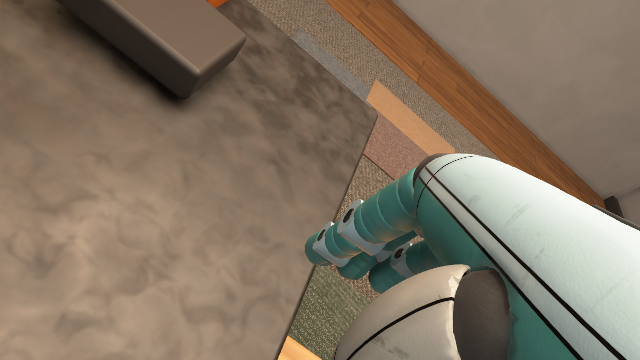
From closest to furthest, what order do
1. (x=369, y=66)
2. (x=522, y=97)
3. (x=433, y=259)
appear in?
1. (x=433, y=259)
2. (x=369, y=66)
3. (x=522, y=97)

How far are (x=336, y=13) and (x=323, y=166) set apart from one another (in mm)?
2312

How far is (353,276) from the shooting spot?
0.237m

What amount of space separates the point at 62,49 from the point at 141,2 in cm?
9.7

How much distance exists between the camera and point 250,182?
50.1 centimetres

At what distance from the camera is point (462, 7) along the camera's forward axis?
3.329 metres

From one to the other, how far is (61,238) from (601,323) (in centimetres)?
38.3

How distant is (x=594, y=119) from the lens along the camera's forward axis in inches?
138.93

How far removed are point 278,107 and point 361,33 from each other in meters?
2.344

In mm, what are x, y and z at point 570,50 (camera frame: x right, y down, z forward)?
(1919, -992, 3279)

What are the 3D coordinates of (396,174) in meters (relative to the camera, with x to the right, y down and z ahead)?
(0.369, -0.027, 2.066)

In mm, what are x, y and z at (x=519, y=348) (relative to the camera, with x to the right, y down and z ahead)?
(33, 28, 71)

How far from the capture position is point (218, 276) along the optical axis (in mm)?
413

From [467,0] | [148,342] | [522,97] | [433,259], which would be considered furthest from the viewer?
[522,97]

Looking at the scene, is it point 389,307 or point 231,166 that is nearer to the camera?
point 389,307

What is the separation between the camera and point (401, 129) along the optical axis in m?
2.337

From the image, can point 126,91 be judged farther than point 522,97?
No

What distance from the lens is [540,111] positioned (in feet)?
11.889

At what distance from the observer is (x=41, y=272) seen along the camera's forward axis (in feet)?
1.076

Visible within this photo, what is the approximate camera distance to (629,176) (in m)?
3.724

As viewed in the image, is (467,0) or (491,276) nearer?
(491,276)

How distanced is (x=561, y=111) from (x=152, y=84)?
381.6 centimetres

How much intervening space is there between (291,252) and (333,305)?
0.994 meters
